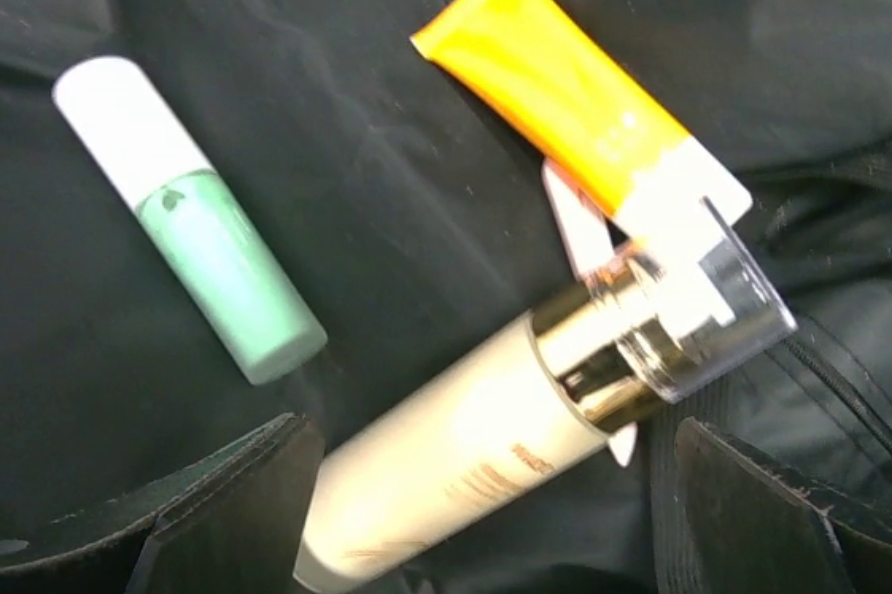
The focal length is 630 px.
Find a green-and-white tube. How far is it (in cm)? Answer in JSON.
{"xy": [209, 240], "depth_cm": 21.5}
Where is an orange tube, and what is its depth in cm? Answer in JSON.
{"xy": [557, 89], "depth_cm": 20.2}
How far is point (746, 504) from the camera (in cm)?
10.9
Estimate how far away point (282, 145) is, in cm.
22.7
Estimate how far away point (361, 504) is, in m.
0.206
